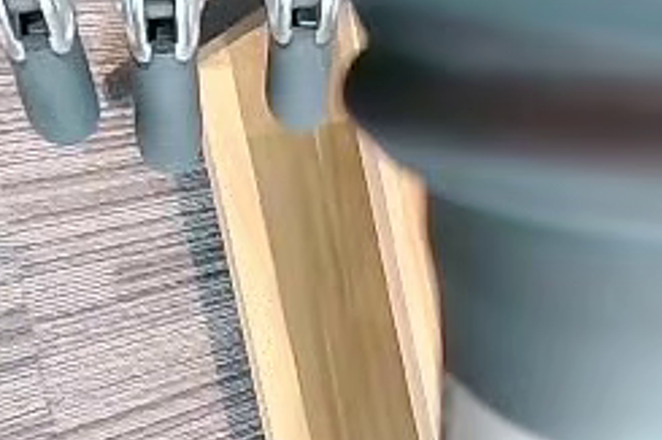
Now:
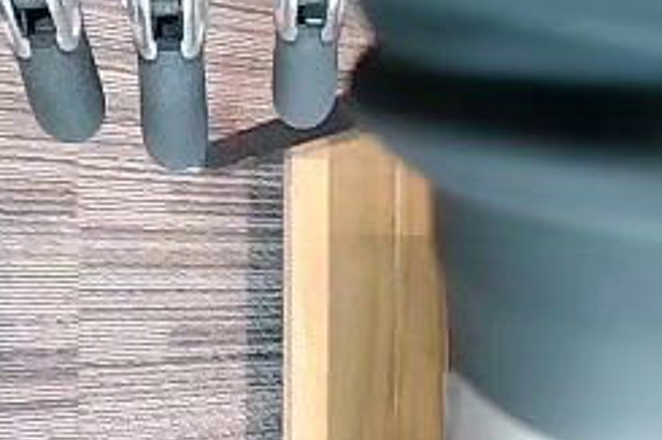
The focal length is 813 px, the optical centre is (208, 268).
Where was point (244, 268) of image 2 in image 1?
[174, 193]
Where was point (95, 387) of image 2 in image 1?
[53, 339]
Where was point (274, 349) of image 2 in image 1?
[221, 267]
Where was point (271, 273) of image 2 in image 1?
[202, 193]
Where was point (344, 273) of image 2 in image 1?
[270, 173]
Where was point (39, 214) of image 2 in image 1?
out of view
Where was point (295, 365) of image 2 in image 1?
[242, 273]
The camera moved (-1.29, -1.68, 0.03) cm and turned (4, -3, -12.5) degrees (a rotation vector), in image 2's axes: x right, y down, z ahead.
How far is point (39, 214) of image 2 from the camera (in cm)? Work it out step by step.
Same point in image 1: out of view, so can't triangulate
Depth: about 57.9 cm
